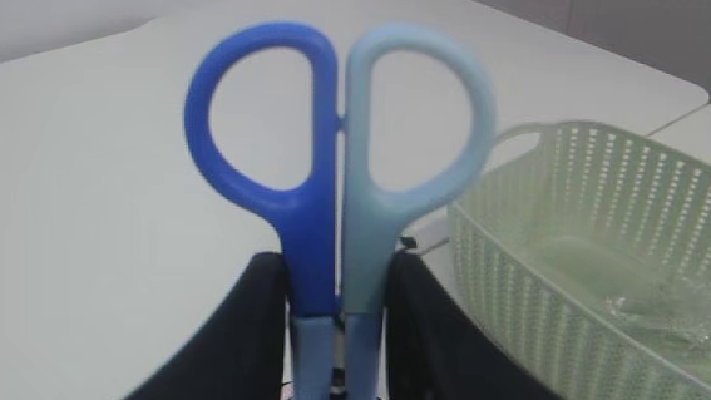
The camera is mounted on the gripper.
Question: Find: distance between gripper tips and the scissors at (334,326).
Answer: About 6 mm straight-line.

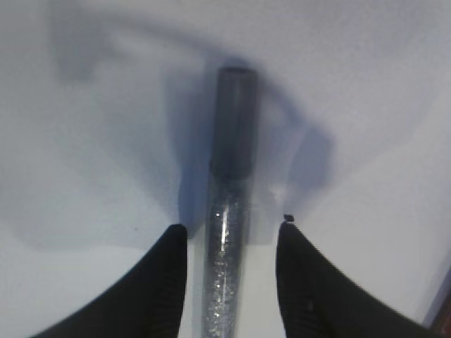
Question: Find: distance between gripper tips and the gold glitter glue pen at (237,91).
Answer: About 55 mm straight-line.

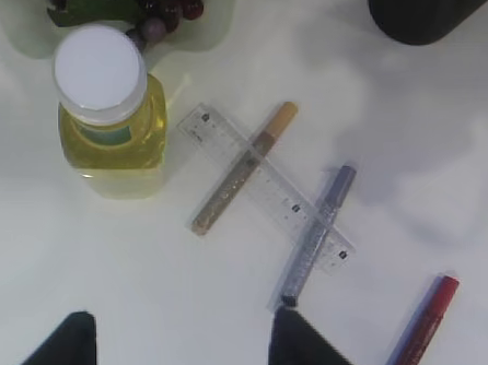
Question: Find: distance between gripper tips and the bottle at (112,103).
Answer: About 136 mm straight-line.

